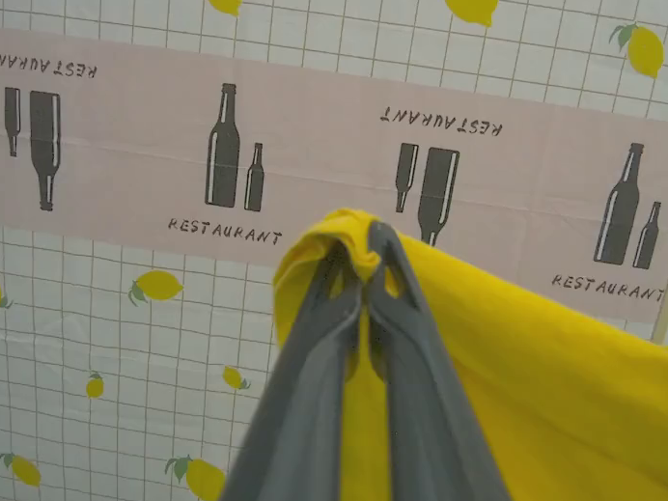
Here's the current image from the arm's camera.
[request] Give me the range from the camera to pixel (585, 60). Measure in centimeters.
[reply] 62.5 centimeters
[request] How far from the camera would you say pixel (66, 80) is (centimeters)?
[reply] 66.6 centimeters
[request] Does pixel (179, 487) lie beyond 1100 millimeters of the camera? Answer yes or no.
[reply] no
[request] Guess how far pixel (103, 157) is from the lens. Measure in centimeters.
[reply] 69.7 centimeters
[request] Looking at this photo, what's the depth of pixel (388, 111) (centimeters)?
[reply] 65.8 centimeters
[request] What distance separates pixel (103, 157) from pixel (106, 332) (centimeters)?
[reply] 28.5 centimeters
